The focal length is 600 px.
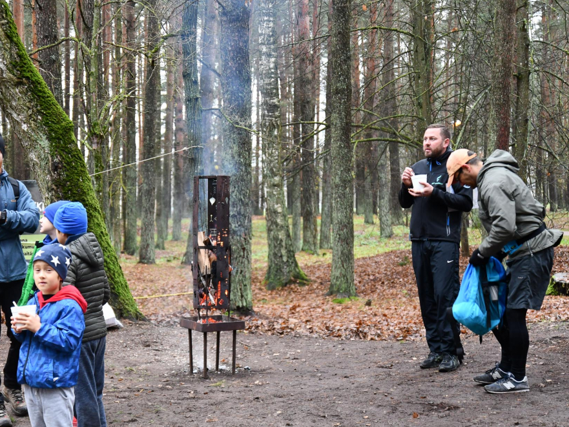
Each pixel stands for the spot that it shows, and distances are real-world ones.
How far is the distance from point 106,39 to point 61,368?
1832cm

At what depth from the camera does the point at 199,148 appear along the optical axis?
11425 mm

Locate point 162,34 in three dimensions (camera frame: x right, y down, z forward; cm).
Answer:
(-239, -349, 1169)

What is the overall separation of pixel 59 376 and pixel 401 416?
8.65ft

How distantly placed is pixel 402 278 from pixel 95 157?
7.92m

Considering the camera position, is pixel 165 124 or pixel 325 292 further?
pixel 165 124

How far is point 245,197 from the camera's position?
9.83 meters

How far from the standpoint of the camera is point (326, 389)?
213 inches

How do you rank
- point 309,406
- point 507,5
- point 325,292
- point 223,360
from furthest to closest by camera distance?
point 325,292 → point 507,5 → point 223,360 → point 309,406

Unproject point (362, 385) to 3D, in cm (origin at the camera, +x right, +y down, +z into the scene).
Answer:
(70, 156, 542)

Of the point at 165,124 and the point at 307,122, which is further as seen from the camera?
the point at 165,124

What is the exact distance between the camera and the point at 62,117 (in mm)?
7110

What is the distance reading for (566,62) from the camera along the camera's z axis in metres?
15.4

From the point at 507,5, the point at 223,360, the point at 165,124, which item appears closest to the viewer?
the point at 223,360

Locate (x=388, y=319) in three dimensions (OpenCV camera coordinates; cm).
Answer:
(172, 176, 1002)

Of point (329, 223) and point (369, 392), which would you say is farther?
point (329, 223)

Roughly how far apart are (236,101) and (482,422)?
693 centimetres

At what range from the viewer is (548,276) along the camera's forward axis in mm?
4746

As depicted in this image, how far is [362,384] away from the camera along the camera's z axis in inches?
215

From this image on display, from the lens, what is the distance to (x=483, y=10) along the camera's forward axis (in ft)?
43.9

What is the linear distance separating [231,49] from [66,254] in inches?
296

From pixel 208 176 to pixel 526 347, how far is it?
3307 millimetres

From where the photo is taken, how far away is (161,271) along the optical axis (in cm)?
1834
